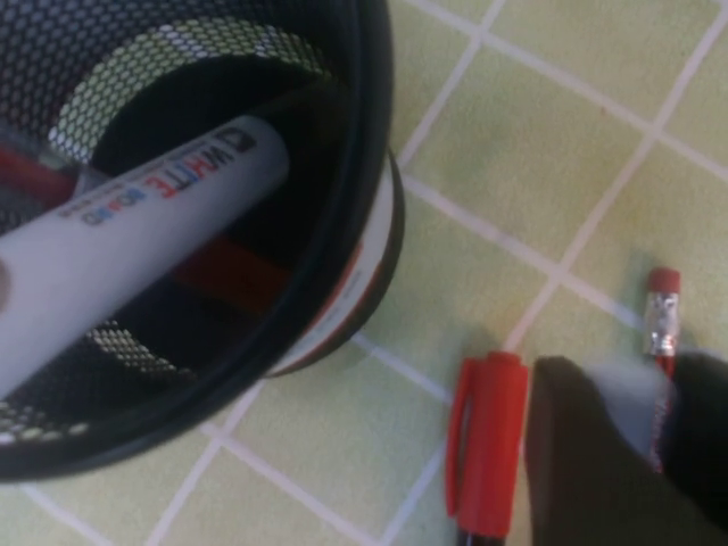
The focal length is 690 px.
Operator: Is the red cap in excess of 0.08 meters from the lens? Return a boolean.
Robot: True
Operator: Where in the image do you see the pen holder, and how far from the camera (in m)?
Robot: (366,171), 0.082 meters
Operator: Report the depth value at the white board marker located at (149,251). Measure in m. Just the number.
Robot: 0.102
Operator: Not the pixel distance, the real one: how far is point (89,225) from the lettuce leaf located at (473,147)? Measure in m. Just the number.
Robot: Not in the image
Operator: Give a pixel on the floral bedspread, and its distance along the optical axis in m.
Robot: Can't see any floral bedspread
